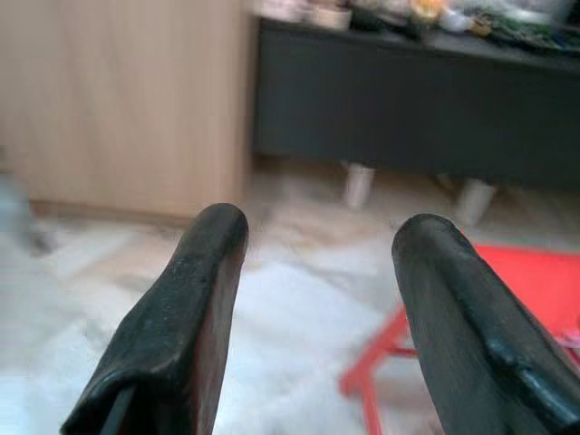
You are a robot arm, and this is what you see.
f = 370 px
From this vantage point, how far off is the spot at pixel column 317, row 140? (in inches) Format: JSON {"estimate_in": 39.5}
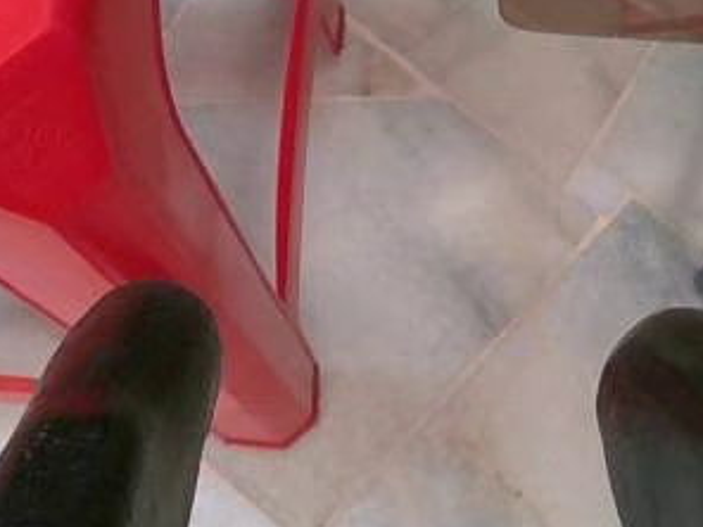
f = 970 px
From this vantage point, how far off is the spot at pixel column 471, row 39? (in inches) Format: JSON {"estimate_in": 28.8}
